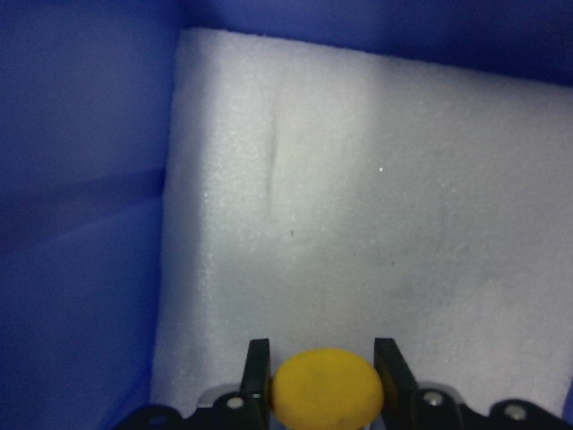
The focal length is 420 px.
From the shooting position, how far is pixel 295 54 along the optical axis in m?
0.149

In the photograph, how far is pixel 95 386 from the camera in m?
0.128

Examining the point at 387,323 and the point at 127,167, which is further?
the point at 387,323

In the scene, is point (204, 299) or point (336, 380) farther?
point (204, 299)

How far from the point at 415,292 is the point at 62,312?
12.1cm

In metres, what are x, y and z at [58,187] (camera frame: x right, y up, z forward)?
(-0.053, 0.007, 0.096)

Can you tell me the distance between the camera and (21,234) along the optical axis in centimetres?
8.7

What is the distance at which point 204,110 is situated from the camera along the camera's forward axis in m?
0.153

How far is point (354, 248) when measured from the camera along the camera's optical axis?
0.159 metres

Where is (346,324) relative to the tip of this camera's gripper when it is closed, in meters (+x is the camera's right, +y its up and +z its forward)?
(0.010, 0.015, 0.003)

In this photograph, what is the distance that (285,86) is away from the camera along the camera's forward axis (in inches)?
5.93

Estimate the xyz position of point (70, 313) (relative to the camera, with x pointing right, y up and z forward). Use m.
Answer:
(-0.058, -0.025, 0.109)

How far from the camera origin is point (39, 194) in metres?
0.091

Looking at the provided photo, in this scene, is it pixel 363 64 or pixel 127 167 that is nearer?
pixel 127 167

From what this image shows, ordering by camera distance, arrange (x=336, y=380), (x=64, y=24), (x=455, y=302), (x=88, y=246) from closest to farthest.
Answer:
(x=64, y=24) → (x=88, y=246) → (x=336, y=380) → (x=455, y=302)

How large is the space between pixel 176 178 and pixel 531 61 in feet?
0.432

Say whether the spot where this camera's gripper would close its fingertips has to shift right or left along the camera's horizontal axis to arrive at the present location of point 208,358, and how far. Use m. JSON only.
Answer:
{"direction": "left", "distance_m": 0.045}

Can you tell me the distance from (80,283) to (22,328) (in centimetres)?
2.1

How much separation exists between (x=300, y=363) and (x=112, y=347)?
0.209ft

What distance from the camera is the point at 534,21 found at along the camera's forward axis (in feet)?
0.409

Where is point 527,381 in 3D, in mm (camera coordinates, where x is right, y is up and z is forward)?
(95, -66, 165)

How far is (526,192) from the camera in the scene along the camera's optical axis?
0.505 ft

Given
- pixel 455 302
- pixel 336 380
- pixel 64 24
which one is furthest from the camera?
pixel 455 302

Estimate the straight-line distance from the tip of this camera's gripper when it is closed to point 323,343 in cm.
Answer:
0.9

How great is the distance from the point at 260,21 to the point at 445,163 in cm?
8.3

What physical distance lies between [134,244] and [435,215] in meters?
0.109
